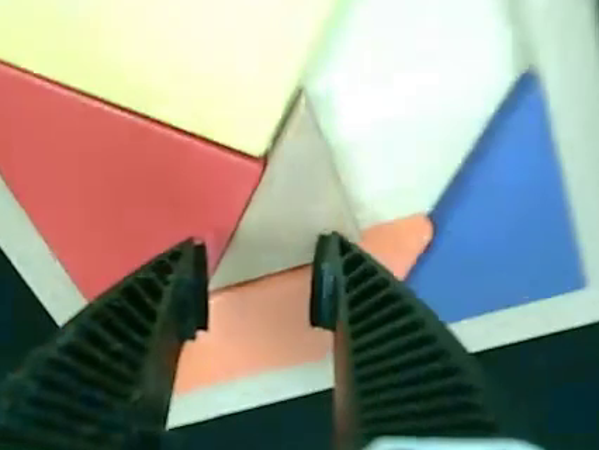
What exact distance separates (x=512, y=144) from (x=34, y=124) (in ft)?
0.309

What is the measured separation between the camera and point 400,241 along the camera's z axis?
0.140 metres

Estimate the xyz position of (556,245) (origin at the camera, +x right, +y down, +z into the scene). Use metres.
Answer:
(0.054, 0.004, 0.142)

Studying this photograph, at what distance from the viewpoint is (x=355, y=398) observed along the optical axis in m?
0.093

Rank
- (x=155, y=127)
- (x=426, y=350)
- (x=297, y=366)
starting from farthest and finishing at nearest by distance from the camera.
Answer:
(x=297, y=366) → (x=155, y=127) → (x=426, y=350)

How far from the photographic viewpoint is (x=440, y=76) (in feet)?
0.396

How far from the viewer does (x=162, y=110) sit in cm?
12.2

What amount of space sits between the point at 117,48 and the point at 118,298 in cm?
4.6

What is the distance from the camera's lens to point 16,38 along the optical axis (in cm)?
11.2

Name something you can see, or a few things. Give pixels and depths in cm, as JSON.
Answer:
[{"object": "yellow triangle", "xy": [189, 3], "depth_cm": 11.0}, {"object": "square wooden tray", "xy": [581, 128], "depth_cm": 12.7}]

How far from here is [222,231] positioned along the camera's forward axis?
13.7 cm

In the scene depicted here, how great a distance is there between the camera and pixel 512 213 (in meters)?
0.137

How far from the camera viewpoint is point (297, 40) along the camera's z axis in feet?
0.378

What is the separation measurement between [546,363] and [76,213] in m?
0.116

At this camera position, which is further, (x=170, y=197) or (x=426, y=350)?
(x=170, y=197)

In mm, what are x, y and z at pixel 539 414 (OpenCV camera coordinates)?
(61, 48, 173)

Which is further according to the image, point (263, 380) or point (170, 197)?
point (263, 380)

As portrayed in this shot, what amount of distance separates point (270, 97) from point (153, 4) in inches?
1.08
